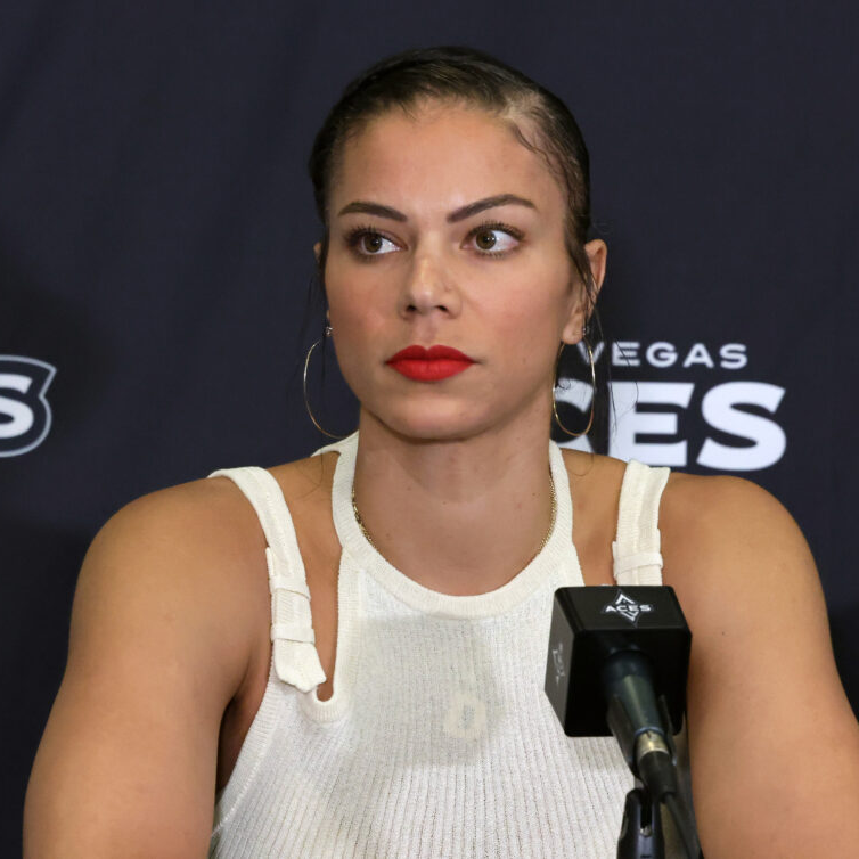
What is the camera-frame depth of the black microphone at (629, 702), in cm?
331.0
